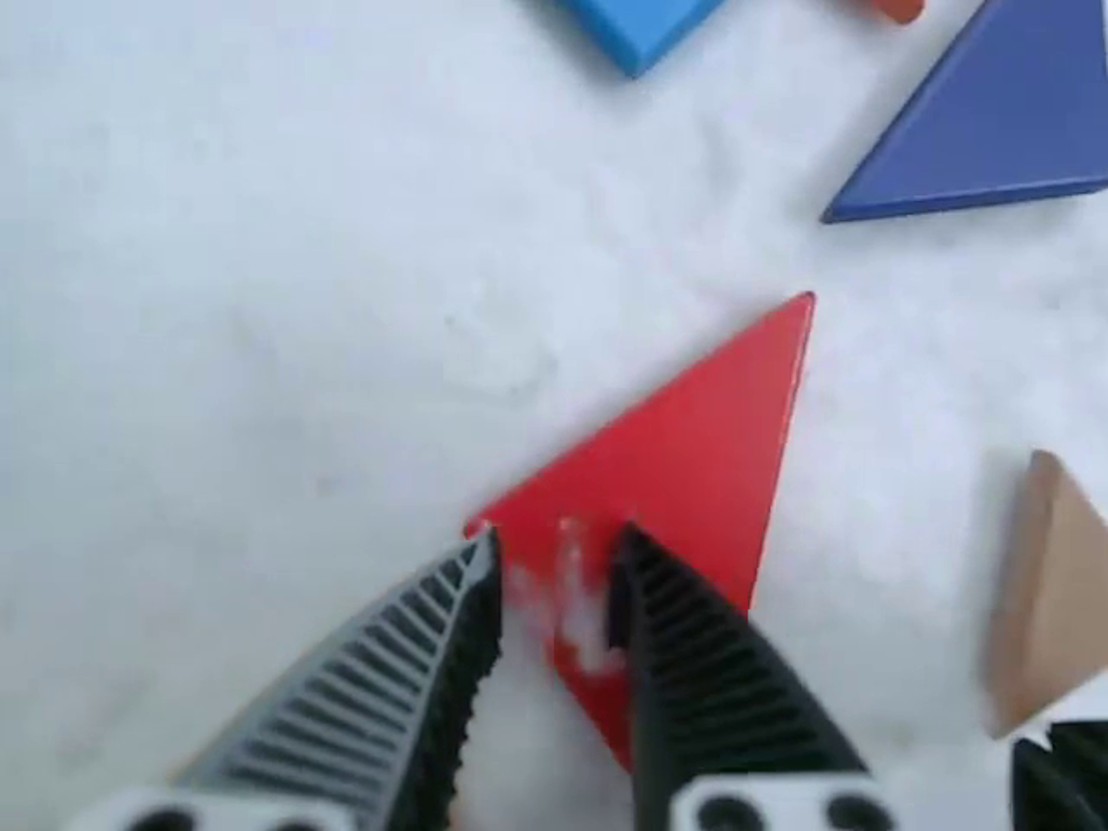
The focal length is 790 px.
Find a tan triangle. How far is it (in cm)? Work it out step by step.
Location: (1048, 644)
Opposite edges: (1048, 452), (1048, 705)
Size in the image = 705 - 452 = 253 px
Real size: about 4.1 cm
Distance from the camera = focal length * real size / size in the image = 790 * 4.1 / 253 = 12.8 cm
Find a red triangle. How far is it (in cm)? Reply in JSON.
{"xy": [686, 466], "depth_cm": 12.4}
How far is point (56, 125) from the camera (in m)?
0.115
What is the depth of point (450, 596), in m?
0.110
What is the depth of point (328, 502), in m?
0.126
